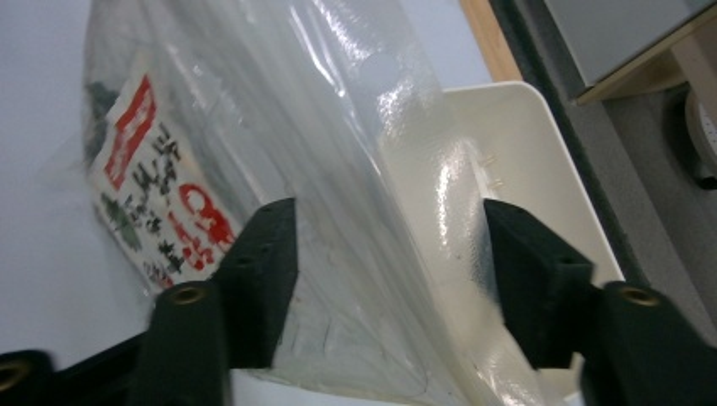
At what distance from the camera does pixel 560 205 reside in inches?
12.09

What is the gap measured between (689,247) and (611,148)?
44.1 cm

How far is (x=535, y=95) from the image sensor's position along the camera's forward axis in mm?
307

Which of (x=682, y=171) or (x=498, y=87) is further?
(x=682, y=171)

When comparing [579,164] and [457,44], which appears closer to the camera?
[457,44]

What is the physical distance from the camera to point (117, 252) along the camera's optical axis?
0.265 metres

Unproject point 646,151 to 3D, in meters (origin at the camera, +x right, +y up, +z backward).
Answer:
(1.113, 0.201, -1.397)

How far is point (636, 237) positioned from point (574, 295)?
1.500 m

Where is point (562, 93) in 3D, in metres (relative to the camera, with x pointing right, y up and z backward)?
(0.771, 0.413, -1.369)

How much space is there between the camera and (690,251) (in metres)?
1.297

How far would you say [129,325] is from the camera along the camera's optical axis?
0.834 feet

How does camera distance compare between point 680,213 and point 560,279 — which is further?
point 680,213

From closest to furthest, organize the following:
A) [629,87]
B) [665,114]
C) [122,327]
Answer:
[122,327]
[629,87]
[665,114]

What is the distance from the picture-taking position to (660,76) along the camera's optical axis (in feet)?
4.440

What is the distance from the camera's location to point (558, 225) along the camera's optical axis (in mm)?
311

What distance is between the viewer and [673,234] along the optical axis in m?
1.301

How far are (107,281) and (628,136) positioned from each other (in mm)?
1697

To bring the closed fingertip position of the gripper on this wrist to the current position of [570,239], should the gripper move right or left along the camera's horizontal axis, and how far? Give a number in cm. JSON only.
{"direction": "right", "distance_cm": 16.8}

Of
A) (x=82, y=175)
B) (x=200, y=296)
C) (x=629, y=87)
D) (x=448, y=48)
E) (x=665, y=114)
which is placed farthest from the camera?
(x=665, y=114)

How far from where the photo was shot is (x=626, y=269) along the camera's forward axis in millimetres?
1195

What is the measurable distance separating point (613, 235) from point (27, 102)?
147.2cm

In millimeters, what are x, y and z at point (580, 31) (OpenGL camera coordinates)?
(795, 612, -1291)

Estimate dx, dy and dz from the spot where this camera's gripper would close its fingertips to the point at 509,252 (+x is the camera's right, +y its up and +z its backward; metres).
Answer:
(0.025, -0.003, 0.031)

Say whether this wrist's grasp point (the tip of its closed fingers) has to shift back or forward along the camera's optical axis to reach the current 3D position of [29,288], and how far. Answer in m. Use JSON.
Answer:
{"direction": "forward", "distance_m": 0.132}

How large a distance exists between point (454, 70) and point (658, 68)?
51.18 inches

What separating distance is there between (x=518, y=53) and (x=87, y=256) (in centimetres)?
151.0

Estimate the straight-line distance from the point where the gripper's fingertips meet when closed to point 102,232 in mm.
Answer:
249
